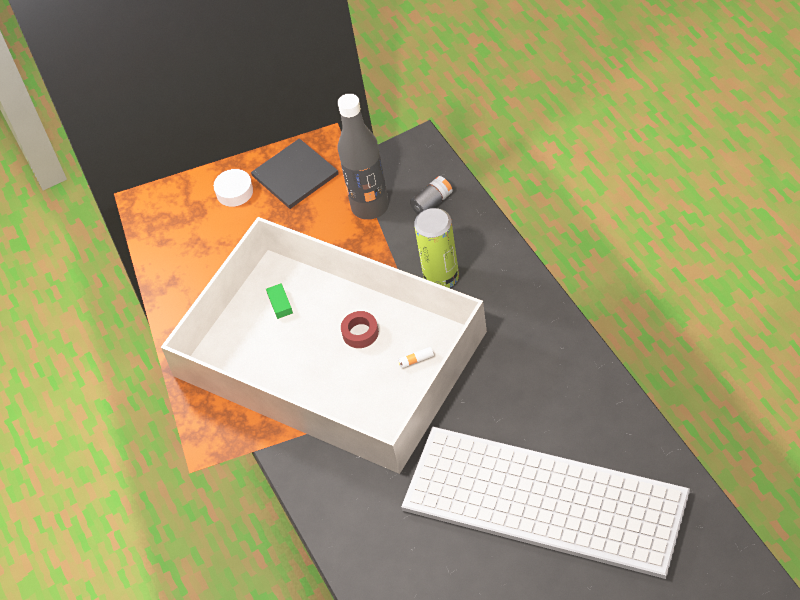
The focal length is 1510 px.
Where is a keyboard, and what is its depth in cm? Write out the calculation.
Pixel: (548, 501)
Edges: (417, 466), (677, 533)
Size in pixels = sqrt((677 - 417)^2 + (533 - 466)^2) = 268 px
Actual size: about 35.7 cm
Distance from the camera = focal length * actual size / size in pixels = 1510 * 35.7 / 268 = 201.1 cm
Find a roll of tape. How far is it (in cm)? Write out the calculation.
Pixel: (358, 320)
Edges: (342, 333), (377, 325)
Size in pixels = sqrt((377 - 342)^2 + (333 - 325)^2) = 36 px
Actual size: about 5.2 cm
Distance from the camera = focal length * actual size / size in pixels = 1510 * 5.2 / 36 = 218.1 cm
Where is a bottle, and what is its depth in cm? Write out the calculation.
Pixel: (361, 162)
Edges: (340, 160), (378, 152)
Size in pixels = sqrt((378 - 340)^2 + (160 - 152)^2) = 39 px
Actual size: about 5.8 cm
Distance from the camera = focal length * actual size / size in pixels = 1510 * 5.8 / 39 = 224.6 cm
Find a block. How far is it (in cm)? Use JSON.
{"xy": [279, 301], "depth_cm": 222.9}
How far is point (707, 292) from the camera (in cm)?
298.4
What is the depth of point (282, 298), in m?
2.232
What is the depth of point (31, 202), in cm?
334.3
